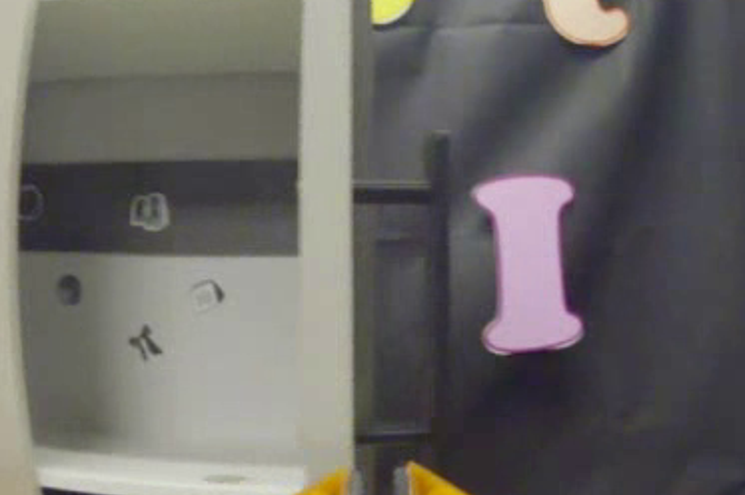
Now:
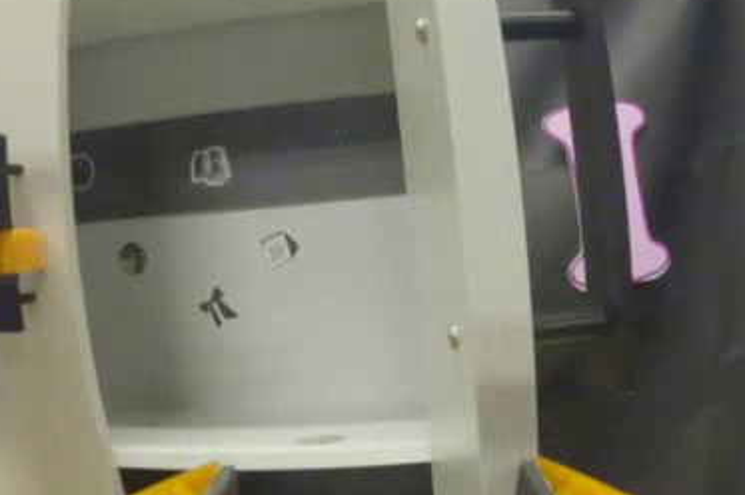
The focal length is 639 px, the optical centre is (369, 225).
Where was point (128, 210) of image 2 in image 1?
[69, 244]
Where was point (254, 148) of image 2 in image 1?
[192, 199]
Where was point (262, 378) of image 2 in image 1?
[181, 414]
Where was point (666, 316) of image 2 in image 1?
[575, 383]
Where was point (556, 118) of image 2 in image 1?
[486, 188]
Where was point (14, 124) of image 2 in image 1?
out of view
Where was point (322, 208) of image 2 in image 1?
[250, 261]
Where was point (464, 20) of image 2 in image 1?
[318, 200]
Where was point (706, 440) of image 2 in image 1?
out of view
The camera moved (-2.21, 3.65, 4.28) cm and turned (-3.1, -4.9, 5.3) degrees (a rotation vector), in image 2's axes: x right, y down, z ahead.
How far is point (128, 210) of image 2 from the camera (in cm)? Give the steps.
In image 1: (69, 244)
Lens distortion: too large to triangulate
Estimated depth ≈ 66.4 cm
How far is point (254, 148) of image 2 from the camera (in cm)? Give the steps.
In image 1: (192, 199)
Lens distortion: too large to triangulate
Estimated depth ≈ 65.2 cm
